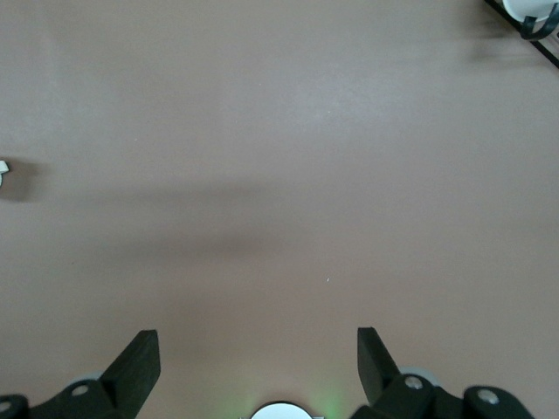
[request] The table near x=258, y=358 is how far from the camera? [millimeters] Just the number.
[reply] 695
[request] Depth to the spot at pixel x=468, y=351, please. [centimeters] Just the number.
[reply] 68.5
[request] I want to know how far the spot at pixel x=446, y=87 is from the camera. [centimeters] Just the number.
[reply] 57.3
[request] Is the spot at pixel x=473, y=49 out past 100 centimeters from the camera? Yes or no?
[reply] No.
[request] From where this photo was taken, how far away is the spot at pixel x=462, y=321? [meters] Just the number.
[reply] 0.671
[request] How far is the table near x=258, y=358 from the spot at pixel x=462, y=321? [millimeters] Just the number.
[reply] 419
